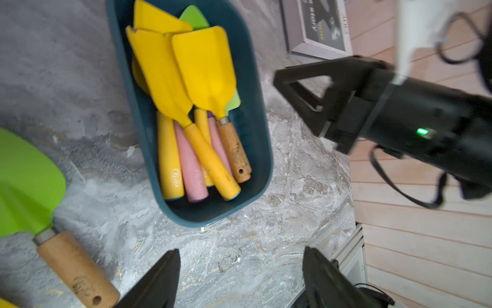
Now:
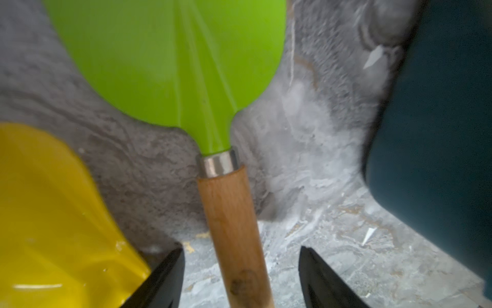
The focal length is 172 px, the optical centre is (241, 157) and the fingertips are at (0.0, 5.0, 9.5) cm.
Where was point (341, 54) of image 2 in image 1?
[108, 159]
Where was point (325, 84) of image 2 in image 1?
[107, 173]
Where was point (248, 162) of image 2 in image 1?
[77, 226]
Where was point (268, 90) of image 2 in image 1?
[70, 192]
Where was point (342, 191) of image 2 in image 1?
[159, 210]
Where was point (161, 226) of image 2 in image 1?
[30, 287]
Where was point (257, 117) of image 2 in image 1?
[71, 204]
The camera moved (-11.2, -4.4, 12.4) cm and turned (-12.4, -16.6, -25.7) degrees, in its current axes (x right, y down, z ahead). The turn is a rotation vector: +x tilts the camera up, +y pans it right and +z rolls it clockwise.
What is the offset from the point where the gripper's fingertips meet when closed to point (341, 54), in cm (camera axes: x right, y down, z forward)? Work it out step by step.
In image 1: (108, 159)
Lens distortion: small
Corrected for the turn = (108, 159) rotated by (12.4, 16.6, 25.7) degrees = (187, 83)
Parallax in x = 187 - 341 = -154 px
Pixels from centre = 187 - 241 = -54 px
Depth = (focal length * move right - pixels from centre * move ahead) / parallax = (172 * (-11.2) - (-54) * 12.4) / (-154) = (-1926.4 - (-669.6)) / (-154) = -1256.8 / (-154) = 8.2 cm
Right of the camera ≈ 4.7 cm
Down from the camera ≈ -4.6 cm
From the fingertips = (right, down, depth) - fingertips = (4.7, -4.6, 8.2) - (0.0, 5.0, 9.5) = (4.7, -9.6, -1.3) cm
Would closing now pinch that exact spot? no
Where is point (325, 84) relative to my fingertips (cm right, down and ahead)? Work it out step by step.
In image 1: (107, 173)
Lens distortion: small
Corrected for the turn = (107, 173) rotated by (12.4, 16.6, 25.7) degrees = (183, 94)
Parallax in x = 183 - 325 = -142 px
Pixels from centre = 183 - 241 = -58 px
Depth = (focal length * move right - pixels from centre * move ahead) / parallax = (172 * (-11.2) - (-58) * 12.4) / (-142) = (-1926.4 - (-719.2)) / (-142) = -1207.2 / (-142) = 8.5 cm
Right of the camera ≈ 4.2 cm
Down from the camera ≈ -3.4 cm
From the fingertips = (right, down, depth) - fingertips = (4.2, -3.4, 8.5) - (0.0, 5.0, 9.5) = (4.2, -8.4, -1.0) cm
Would closing now pinch that exact spot? no
